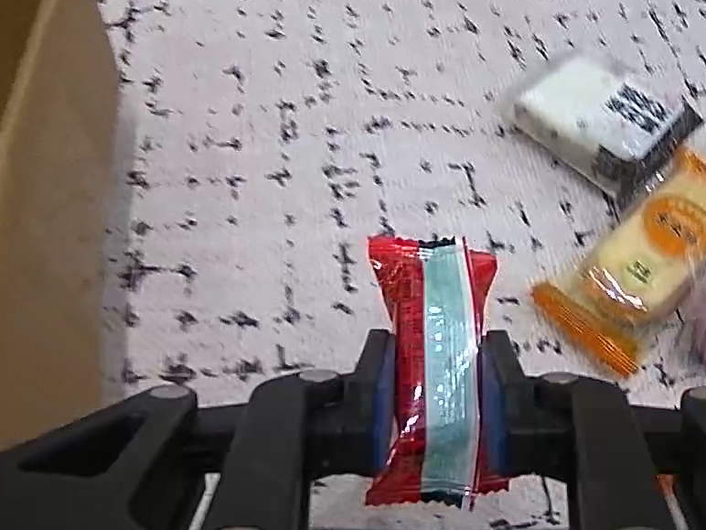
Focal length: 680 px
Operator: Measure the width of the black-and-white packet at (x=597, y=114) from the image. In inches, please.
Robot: 2.7 in
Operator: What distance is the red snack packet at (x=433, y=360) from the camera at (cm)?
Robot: 13.3 cm
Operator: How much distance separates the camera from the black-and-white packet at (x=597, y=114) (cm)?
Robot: 28.3 cm
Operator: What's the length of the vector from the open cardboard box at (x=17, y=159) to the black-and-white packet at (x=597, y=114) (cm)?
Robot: 22.1 cm
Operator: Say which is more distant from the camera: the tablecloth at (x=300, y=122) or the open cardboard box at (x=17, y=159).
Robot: the tablecloth
